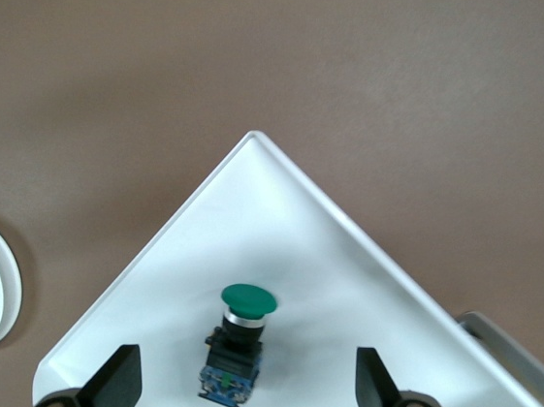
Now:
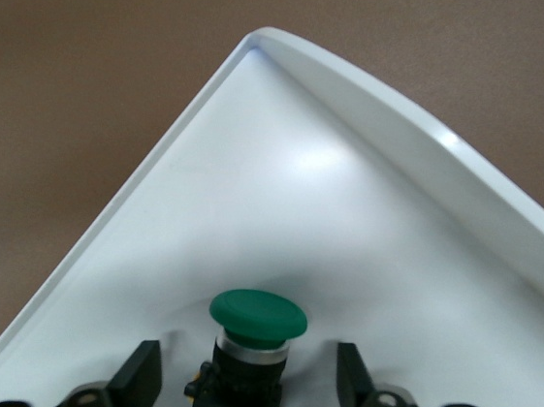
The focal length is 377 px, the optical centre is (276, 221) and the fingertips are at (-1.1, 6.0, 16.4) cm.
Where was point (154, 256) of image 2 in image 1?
[188, 261]
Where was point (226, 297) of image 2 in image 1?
[230, 289]
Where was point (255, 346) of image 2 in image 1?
[247, 317]
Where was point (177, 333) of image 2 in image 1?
[202, 307]
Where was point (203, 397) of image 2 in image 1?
[215, 345]
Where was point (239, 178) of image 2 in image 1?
[241, 216]
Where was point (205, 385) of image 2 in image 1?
[216, 339]
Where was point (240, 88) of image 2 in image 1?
[243, 161]
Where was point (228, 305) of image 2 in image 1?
[231, 293]
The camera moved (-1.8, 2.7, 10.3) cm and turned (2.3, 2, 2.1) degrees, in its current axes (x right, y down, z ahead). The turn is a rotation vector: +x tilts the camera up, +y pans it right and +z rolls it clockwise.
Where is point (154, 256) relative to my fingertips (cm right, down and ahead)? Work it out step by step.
In image 1: (188, 261)
Lens distortion: small
Without the rotation = (188, 261) rotated by (-2.3, -2, -2.1) degrees = (175, 280)
Shift in y = 280 − 256 = 24 px
Pixels from centre = 280 − 221 = 59 px
Depth = (focal length × move down − pixels from centre × move ahead) / shift = (377 × 2.7 − 59 × 10.3) / 24 = (1017.9 − 607.7) / 24 = 410.2 / 24 = 17.1 cm
Right of the camera = (x − centre x) × depth / focal length = (154 − 276) × 17.1 / 377 = -5.5 cm
Down from the camera = (y − centre y) × depth / focal length = (256 − 221) × 17.1 / 377 = 1.6 cm
From the fingertips = (right, down, depth) − fingertips = (-5.5, 1.6, 17.1) − (-1.1, 6.0, 16.4) = (-4.4, -4.4, 0.7) cm
Between the fingers? no
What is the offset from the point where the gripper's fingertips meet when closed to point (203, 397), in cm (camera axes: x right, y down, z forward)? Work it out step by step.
In image 1: (215, 345)
Lens distortion: small
Without the rotation = (215, 345) rotated by (-2.3, -2, -2.1) degrees = (205, 365)
Shift in y = 365 − 397 = -32 px
Pixels from centre = 365 − 221 = 144 px
Depth = (focal length × move down − pixels from centre × move ahead) / shift = (377 × 2.7 − 144 × 10.3) / (-32) = (1017.9 − 1483.2) / (-32) = -465.3 / (-32) = 14.5 cm
Right of the camera = (x − centre x) × depth / focal length = (203 − 276) × 14.5 / 377 = -2.8 cm
Down from the camera = (y − centre y) × depth / focal length = (397 − 221) × 14.5 / 377 = 6.8 cm
From the fingertips = (right, down, depth) − fingertips = (-2.8, 6.8, 14.5) − (-1.1, 6.0, 16.4) = (-1.7, 0.8, -1.9) cm
Between the fingers? yes
